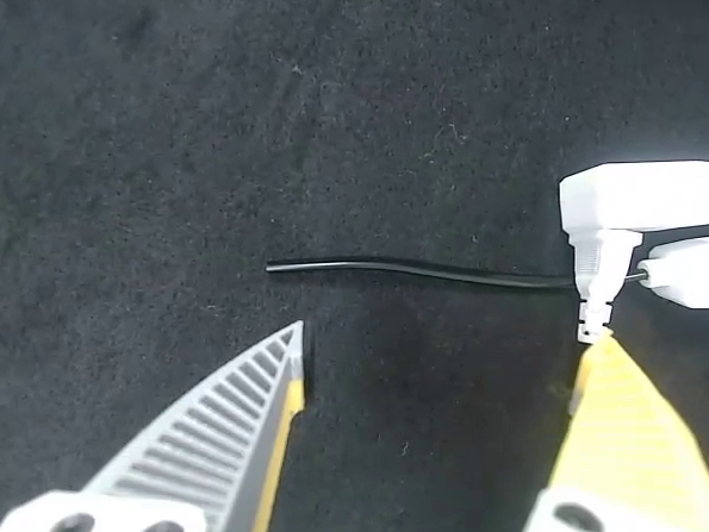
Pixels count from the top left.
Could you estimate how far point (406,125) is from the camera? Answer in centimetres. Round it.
18 cm
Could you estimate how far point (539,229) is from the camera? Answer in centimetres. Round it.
19 cm
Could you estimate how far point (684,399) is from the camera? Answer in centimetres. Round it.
20 cm
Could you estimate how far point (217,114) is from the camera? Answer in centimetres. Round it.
17 cm
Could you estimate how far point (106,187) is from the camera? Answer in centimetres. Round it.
16 cm
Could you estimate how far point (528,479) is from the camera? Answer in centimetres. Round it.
19 cm
